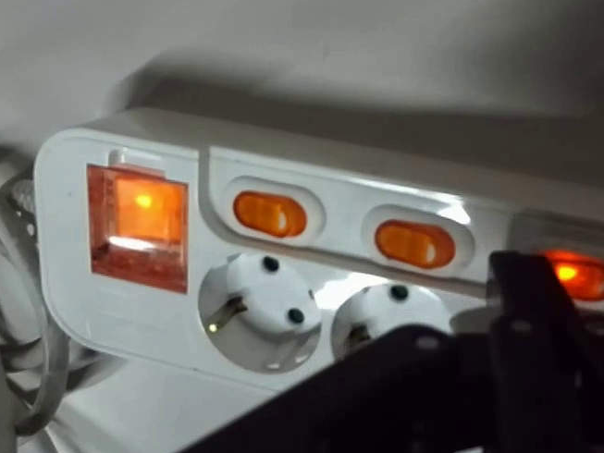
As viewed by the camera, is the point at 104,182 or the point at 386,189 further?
the point at 104,182

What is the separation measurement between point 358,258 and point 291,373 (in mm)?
43

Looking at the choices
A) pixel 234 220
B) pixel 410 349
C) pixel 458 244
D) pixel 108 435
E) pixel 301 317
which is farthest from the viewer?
pixel 108 435

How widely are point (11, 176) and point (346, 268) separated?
5.86 inches

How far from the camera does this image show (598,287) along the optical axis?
0.166 meters

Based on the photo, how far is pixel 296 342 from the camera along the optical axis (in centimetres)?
21.7

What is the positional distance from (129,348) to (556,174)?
143 mm

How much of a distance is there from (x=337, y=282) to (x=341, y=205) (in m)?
0.022

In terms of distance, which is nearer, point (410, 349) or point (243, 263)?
point (410, 349)

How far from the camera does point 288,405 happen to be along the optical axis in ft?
0.339

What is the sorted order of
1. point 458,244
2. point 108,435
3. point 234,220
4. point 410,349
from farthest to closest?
point 108,435
point 234,220
point 458,244
point 410,349

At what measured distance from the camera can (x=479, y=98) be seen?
0.648 ft

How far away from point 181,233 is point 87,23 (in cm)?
8.5

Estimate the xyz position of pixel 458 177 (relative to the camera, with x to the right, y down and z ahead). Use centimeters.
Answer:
(4.4, -1.4, 18.7)

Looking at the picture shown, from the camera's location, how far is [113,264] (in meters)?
0.216

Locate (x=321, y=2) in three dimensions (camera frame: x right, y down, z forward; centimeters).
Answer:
(0.6, -6.8, 20.6)

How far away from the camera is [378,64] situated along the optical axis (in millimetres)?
206

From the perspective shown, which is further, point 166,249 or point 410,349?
point 166,249

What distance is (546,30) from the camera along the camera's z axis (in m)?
0.185

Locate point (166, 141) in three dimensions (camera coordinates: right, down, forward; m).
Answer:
(-0.037, -0.024, 0.198)

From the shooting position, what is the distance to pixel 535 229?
0.548 feet

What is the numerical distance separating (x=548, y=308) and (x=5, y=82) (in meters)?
0.210

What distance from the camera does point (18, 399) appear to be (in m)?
0.301
